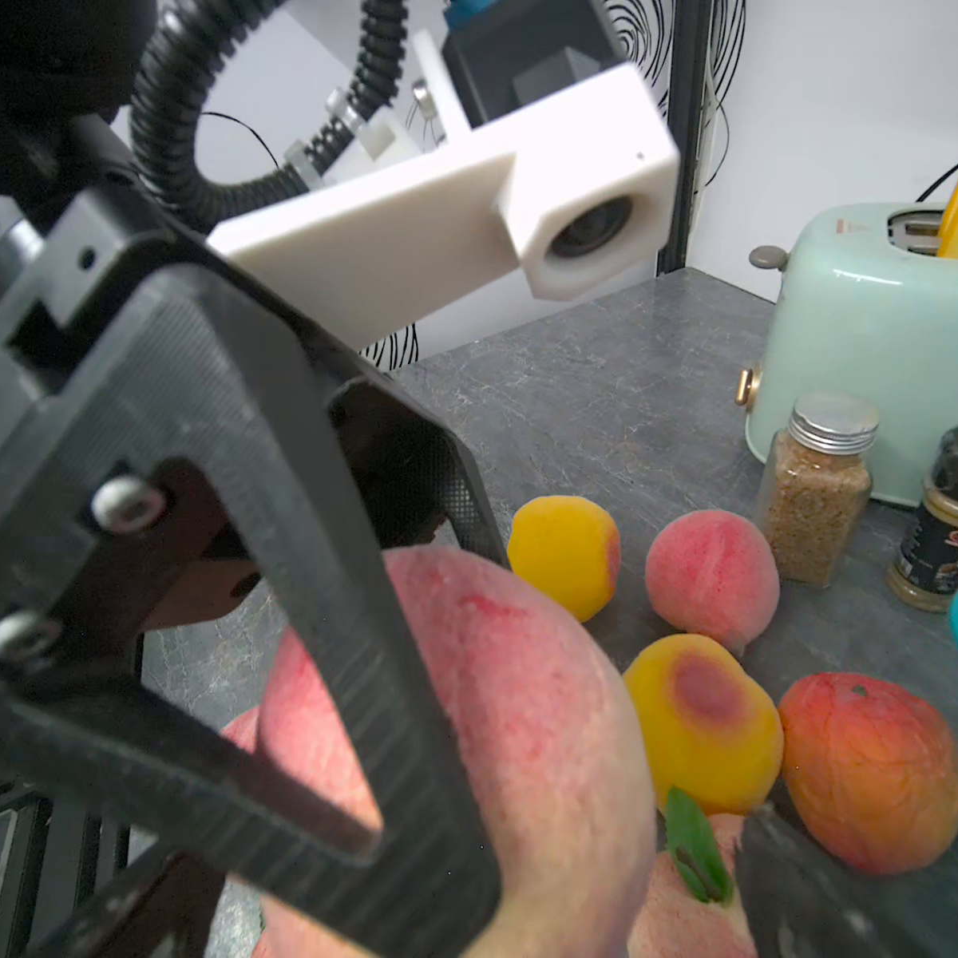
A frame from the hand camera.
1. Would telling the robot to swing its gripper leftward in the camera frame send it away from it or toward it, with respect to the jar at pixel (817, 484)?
away from it
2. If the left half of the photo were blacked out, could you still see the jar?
yes
